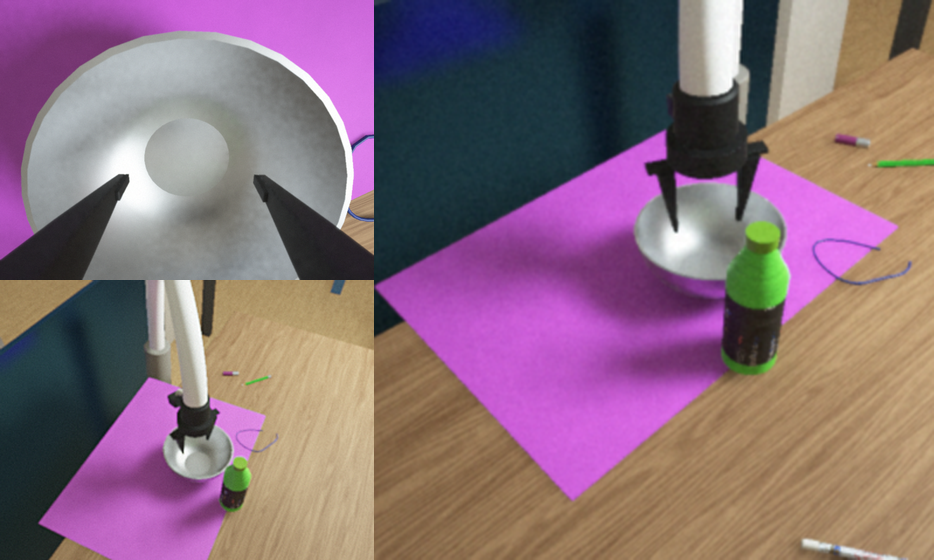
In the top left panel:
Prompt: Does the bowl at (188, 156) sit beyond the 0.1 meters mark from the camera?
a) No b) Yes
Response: b

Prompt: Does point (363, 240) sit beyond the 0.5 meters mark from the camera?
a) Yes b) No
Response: b

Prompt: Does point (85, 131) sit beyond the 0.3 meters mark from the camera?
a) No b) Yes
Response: a

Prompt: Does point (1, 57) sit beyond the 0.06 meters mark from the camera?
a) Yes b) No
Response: a

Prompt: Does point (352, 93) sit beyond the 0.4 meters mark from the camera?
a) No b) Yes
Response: a

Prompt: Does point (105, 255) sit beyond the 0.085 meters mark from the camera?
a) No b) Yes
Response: b

